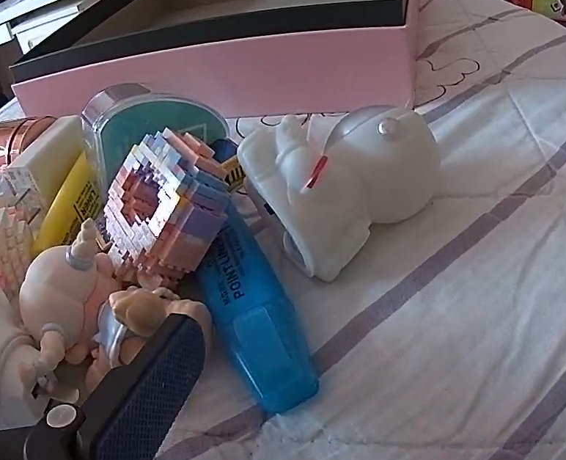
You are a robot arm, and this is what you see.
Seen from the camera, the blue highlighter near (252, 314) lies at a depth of 13.5cm.
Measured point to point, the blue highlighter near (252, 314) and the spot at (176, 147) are 6.5cm apart.
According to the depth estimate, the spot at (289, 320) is 13.6cm from the camera.
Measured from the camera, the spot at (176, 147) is 15.8cm away.
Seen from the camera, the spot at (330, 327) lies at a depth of 14.1cm.
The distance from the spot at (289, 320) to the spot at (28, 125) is 19.5cm.
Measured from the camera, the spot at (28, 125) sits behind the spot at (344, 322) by 8.6cm.
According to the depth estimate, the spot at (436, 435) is 10.7cm from the camera.
